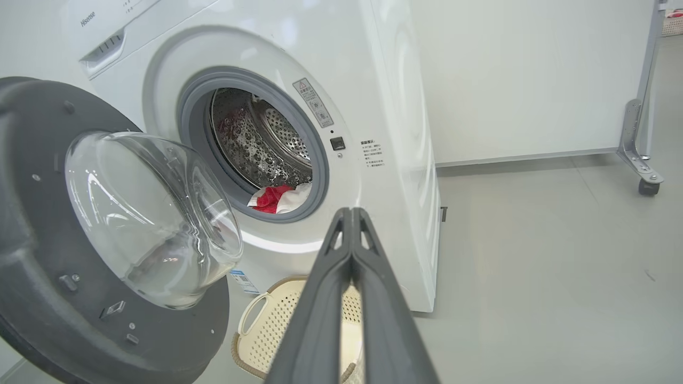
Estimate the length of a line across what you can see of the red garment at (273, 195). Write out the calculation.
Real size: about 7.4 cm
Edge pixels: (262, 211), (280, 186)
Size in pixels = sqrt((280 - 262)^2 + (211 - 186)^2) = 31 px
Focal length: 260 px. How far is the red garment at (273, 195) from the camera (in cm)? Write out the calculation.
Depth = focal length * real size / size in pixels = 260 * 7.4 / 31 = 62.1 cm
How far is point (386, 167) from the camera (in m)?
0.414
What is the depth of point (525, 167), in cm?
97.1
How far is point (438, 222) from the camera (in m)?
0.790
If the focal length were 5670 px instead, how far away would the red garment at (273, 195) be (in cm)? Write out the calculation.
Depth = focal length * real size / size in pixels = 5670 * 7.4 / 31 = 1353.5 cm
